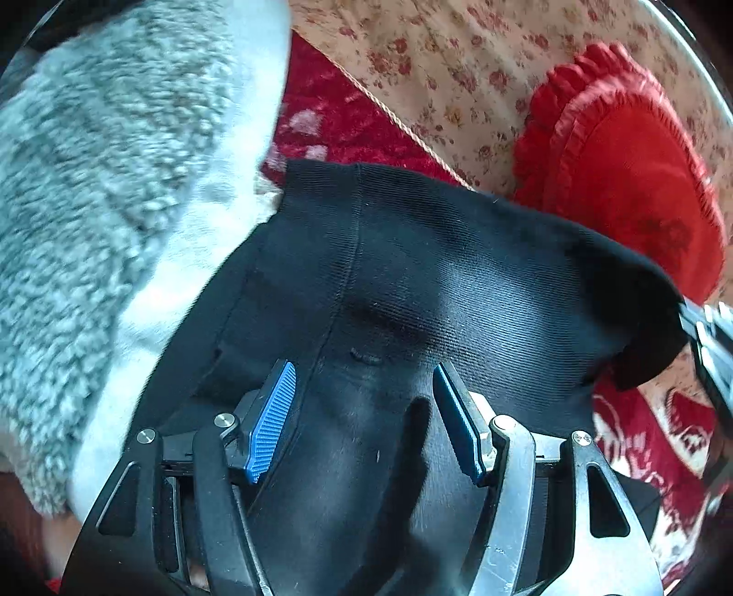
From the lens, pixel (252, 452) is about 2.6 inches away.
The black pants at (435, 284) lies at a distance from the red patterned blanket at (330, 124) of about 6.5 inches.
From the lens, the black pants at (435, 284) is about 6.0 inches away.
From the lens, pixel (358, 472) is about 4.2 inches away.
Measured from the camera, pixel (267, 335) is 4.9 inches away.
